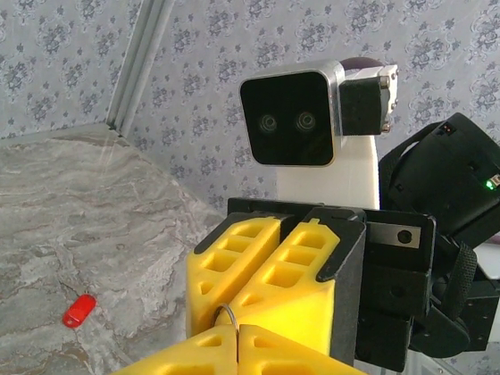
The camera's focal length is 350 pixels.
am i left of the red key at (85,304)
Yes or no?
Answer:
No
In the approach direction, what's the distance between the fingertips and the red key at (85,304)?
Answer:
Roughly 0.263 metres
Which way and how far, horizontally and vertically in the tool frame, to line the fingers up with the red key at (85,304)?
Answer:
Left 0.181 metres and down 0.207 metres
